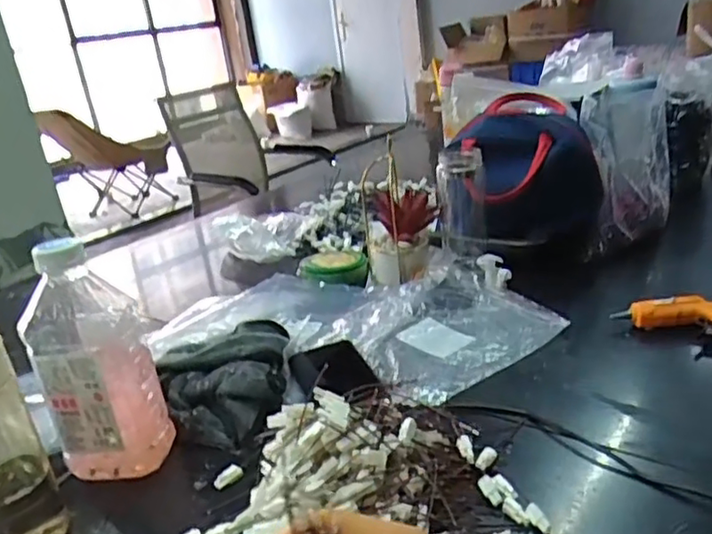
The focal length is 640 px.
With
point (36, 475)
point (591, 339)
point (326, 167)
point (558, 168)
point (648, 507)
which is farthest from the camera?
point (326, 167)

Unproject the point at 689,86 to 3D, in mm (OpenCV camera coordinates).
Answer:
(603, -326, 1143)

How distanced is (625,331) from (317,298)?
0.41 meters

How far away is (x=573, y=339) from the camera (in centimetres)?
72.7

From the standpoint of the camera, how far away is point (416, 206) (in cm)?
88.3

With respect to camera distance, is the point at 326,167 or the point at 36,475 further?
the point at 326,167

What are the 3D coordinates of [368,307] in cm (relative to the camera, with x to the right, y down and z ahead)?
(1.7, 5.3, 84.2)

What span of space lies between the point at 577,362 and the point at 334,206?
620mm

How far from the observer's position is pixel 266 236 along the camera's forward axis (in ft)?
3.66

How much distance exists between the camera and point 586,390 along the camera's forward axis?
25.44 inches

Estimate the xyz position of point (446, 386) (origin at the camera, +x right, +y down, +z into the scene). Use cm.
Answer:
(9.5, 12.6, 67.3)

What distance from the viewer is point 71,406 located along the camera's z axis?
583mm

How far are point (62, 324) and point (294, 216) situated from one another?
2.127ft

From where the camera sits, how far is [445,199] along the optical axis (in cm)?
91.0

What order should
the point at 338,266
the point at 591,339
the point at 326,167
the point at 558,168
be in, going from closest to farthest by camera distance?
1. the point at 591,339
2. the point at 558,168
3. the point at 338,266
4. the point at 326,167

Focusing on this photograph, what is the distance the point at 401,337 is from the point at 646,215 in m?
0.46

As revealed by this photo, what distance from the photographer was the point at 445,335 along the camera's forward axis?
777 mm

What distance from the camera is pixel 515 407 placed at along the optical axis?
2.031 feet

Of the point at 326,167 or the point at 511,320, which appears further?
the point at 326,167

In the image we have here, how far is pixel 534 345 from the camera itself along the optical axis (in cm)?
72.7

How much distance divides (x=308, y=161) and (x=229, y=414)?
2227 millimetres

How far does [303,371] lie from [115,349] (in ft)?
0.81
